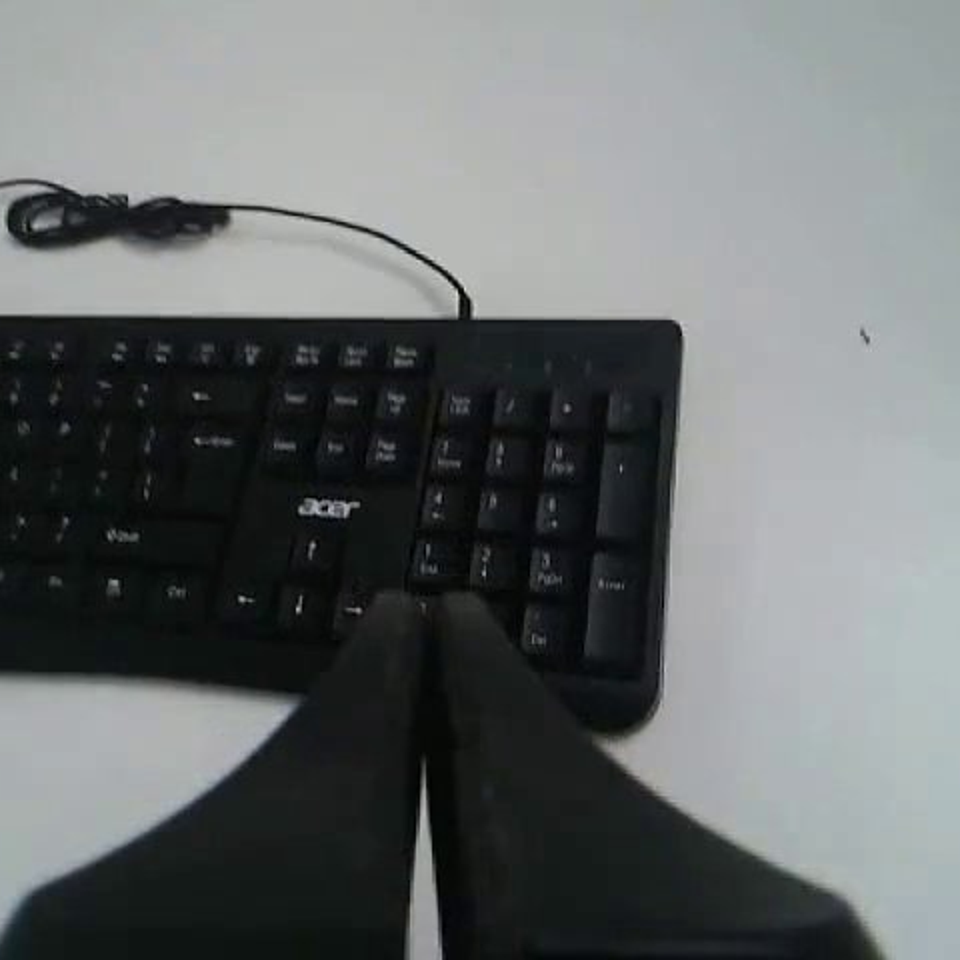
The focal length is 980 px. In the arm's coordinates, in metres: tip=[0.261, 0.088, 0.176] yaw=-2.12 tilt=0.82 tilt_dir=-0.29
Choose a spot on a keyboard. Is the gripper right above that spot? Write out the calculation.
Keyboard: pixel (19, 495)
Spot straight below the gripper: (577, 821)
Offset right in the image: about -0.200 m
Offset up in the image: about 0.114 m
Image right, in the arm's axes = (cos(yaw), sin(yaw)) = (cos(-2.12), sin(-2.12)) = (-0.522, -0.853)
Image up, in the arm's axes = (-sin(yaw), cos(yaw)) = (0.853, -0.522)
Move = offset right * image right + offset up * image up = -0.200 * (-0.522, -0.853) + 0.114 * (0.853, -0.522) = (0.202, 0.111) m
New position = tip + move = (0.261, 0.088) + (0.202, 0.111) = (0.463, 0.199) m
Distance to move = sqrt(0.202^2 + 0.111^2) = 0.230 m
Lined up (within 0.02 m)? 0.230 >= 0.02, so no
